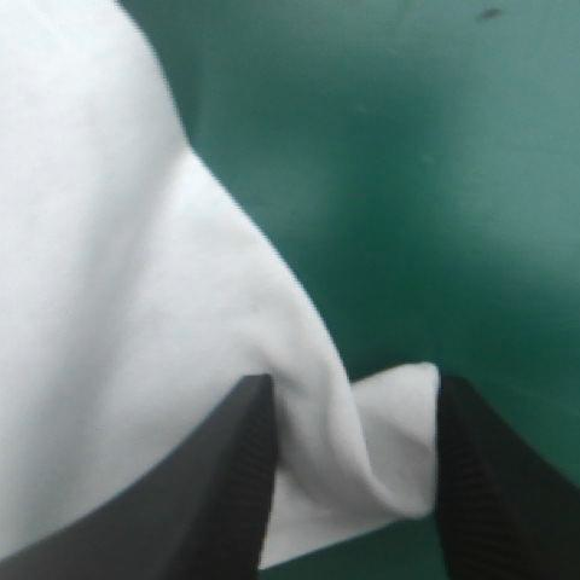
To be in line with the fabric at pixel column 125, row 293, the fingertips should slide 4.4 cm left.
